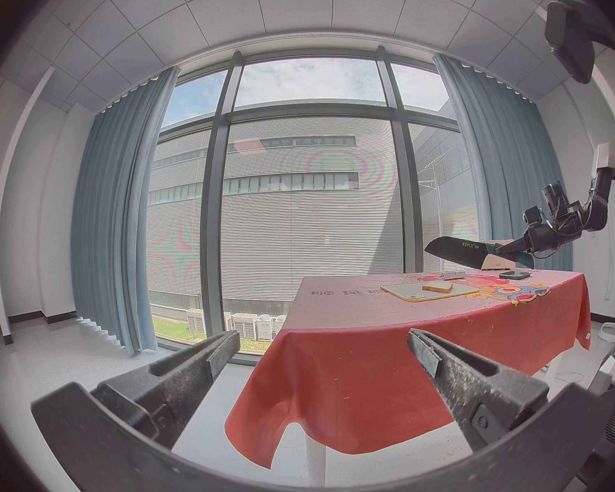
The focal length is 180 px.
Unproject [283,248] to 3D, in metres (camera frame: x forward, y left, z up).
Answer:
(1.320, 0.173, -0.016)

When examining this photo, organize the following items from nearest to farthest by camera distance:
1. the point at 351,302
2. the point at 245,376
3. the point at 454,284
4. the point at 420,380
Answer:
the point at 420,380 < the point at 351,302 < the point at 454,284 < the point at 245,376

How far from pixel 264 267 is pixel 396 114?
5.253 ft

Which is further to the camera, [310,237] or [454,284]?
[310,237]

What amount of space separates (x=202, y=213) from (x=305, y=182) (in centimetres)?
77.6

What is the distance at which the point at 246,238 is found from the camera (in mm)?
1336

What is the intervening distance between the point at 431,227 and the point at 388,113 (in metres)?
0.994

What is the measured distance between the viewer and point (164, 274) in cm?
136.7

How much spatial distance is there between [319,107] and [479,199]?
4.746ft

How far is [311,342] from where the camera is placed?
24.9 cm

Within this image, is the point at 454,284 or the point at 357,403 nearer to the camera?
the point at 357,403

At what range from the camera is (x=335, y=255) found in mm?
1298

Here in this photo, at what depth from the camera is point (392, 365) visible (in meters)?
0.236

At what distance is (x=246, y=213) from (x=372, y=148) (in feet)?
3.644

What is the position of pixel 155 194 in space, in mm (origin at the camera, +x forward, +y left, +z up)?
(1369, 1409, 471)

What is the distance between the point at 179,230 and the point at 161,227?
0.230m

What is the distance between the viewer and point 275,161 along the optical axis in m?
1.321

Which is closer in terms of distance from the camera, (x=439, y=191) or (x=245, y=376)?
(x=245, y=376)

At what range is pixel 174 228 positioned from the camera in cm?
135.2

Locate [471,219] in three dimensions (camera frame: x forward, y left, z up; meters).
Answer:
(1.183, -1.375, 0.226)

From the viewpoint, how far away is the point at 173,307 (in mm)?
1368

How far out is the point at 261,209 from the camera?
1328 millimetres

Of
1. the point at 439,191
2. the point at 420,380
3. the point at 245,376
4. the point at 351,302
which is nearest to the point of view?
the point at 420,380
